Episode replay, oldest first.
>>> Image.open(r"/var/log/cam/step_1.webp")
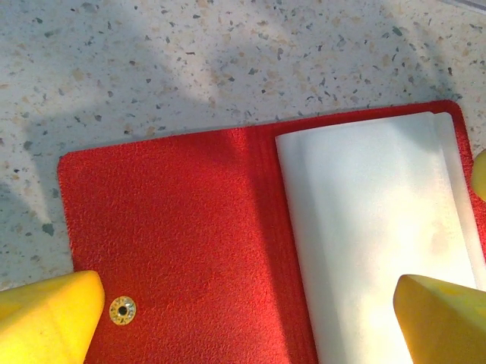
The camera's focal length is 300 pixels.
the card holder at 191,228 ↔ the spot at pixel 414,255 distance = 8.6 cm
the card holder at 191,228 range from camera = 10.3 cm
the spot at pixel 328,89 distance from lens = 11.8 cm
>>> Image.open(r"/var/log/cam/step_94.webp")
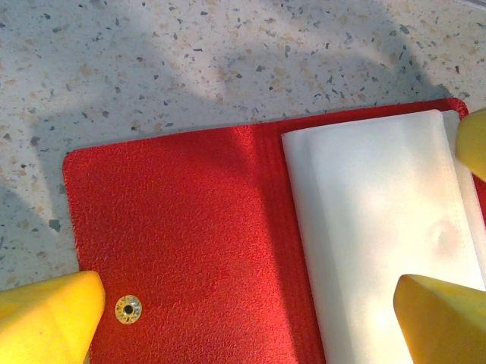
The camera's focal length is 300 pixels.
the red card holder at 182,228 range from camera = 10.1 cm
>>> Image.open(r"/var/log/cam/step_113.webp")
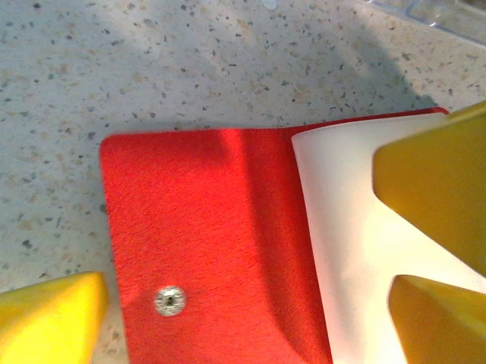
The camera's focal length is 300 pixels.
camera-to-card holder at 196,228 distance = 10.8 cm
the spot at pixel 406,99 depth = 14.3 cm
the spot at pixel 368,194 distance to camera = 11.3 cm
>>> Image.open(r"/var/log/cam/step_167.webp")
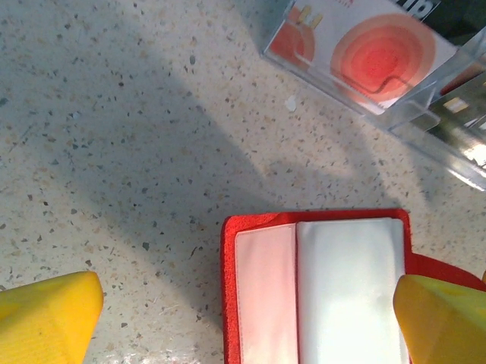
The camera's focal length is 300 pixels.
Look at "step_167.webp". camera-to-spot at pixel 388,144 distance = 19.9 cm
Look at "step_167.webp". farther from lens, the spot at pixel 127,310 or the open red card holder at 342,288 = the open red card holder at 342,288
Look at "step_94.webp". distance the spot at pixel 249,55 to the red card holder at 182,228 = 6.9 cm
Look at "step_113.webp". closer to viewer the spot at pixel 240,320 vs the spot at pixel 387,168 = the spot at pixel 387,168
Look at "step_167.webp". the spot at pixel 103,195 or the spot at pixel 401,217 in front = the spot at pixel 103,195
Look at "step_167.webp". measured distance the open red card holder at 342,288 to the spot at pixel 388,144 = 10.0 cm
